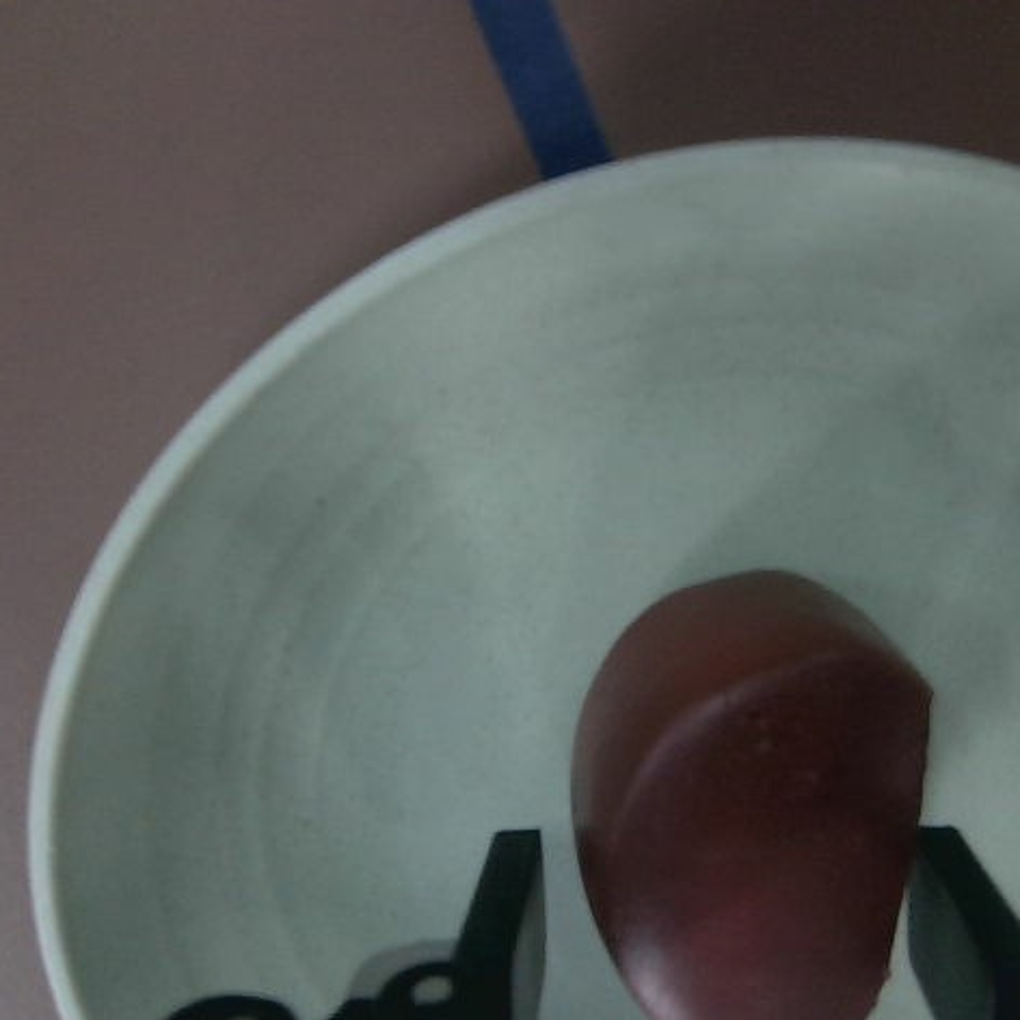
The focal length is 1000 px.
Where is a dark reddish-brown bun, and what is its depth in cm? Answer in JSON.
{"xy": [748, 817], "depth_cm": 11.8}
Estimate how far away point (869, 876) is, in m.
0.123
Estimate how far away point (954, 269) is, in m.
0.128
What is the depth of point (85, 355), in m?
0.135
